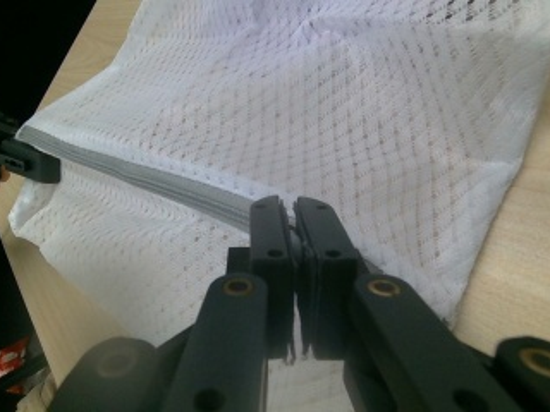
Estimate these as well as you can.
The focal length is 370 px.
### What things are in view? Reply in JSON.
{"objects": ["white mesh bag", "grey zipper", "black gripper", "light wooden table", "black device at the left edge", "red item at the lower left"]}

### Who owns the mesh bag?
I can't tell from the photo who owns it.

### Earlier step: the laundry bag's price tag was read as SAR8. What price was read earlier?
SAR8

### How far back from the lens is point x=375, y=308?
64 mm

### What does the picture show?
A black gripper is at the grey zipper of a white mesh bag lying on a light wooden surface, with another black device at the left edge.

